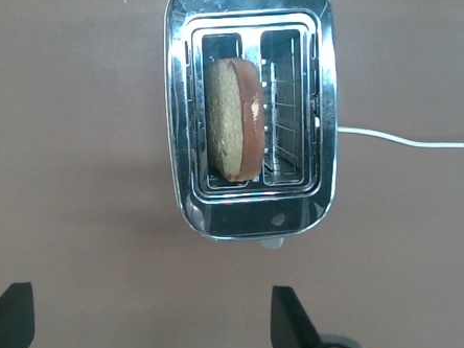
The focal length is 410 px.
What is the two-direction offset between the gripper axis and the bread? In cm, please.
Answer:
5.3 cm right and 8.8 cm up
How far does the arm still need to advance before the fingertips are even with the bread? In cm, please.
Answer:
17.8 cm
